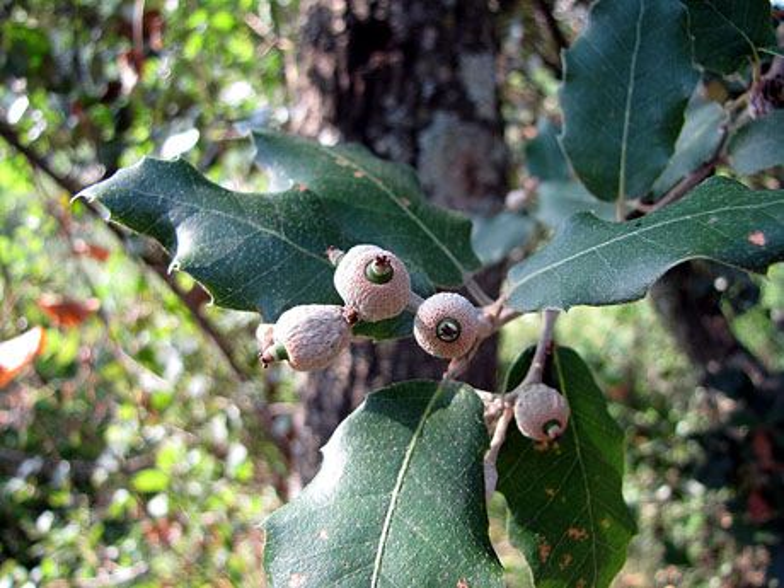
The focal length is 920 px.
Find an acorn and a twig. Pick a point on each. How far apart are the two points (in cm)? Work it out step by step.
Acorn: pixel (307, 338), depth ≈ 11.9 cm
Twig: pixel (512, 397), depth ≈ 14.0 cm
Offset in the image plane ≈ 3.1 cm
Depth offset = 14.0 - 11.9 = 2.1 cm
Straight-line distance = sqrt(offset in the image plane^2 + depth offset^2) = sqrt(3.1^2 + 2.1^2) = 3.7 cm
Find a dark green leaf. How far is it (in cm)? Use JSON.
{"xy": [230, 234], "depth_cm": 13.2}
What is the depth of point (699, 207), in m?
0.12
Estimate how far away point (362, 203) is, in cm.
15.6
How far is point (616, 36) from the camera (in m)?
0.15
